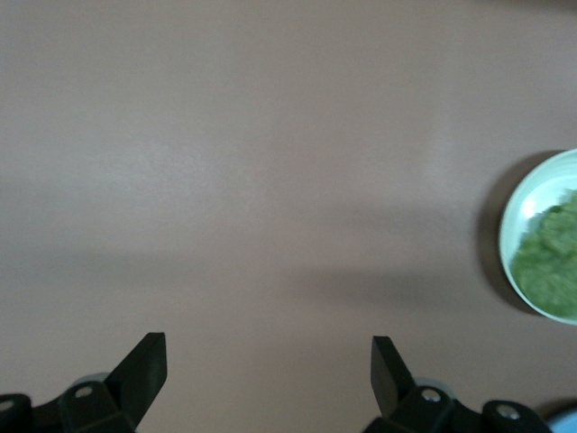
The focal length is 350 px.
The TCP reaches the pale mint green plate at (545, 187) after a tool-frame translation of 30 centimetres right, 8 centimetres up and 24 centimetres forward.
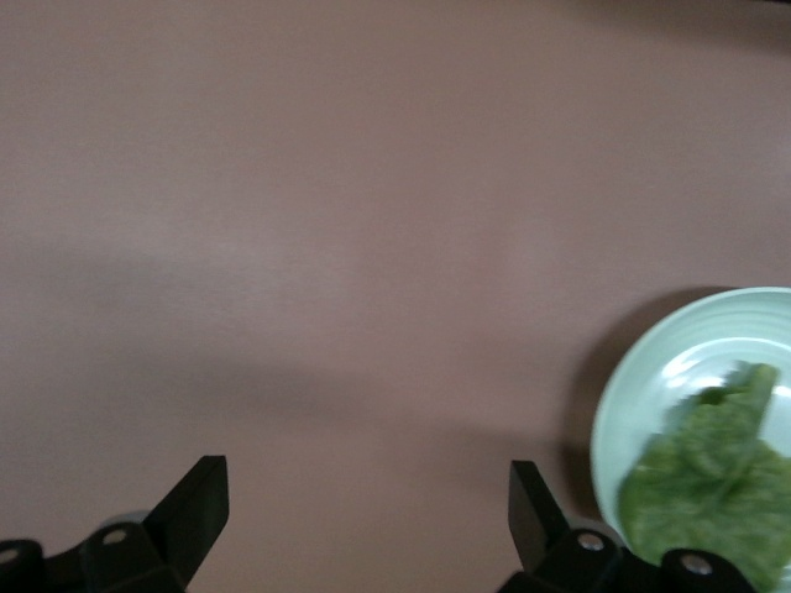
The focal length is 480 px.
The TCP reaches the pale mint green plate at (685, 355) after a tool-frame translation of 19 centimetres right, 2 centimetres up and 14 centimetres forward.
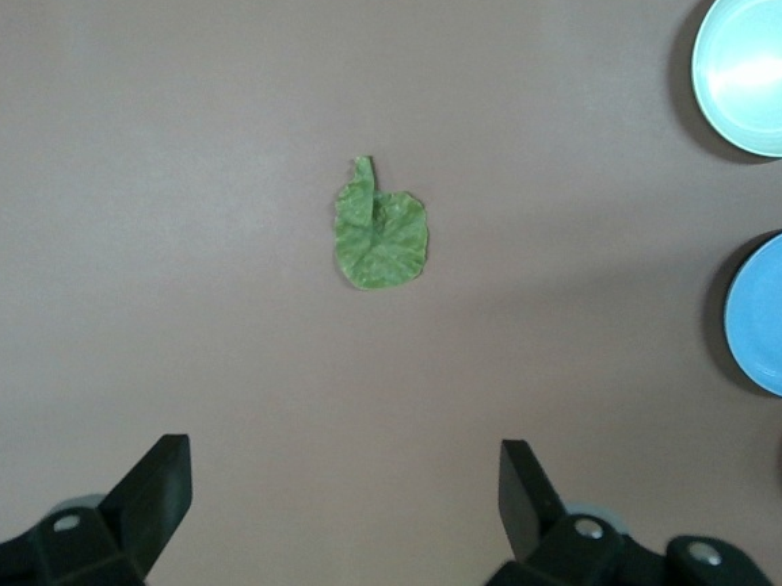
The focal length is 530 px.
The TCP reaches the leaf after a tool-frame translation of 1 centimetre right, 7 centimetres up and 43 centimetres forward.
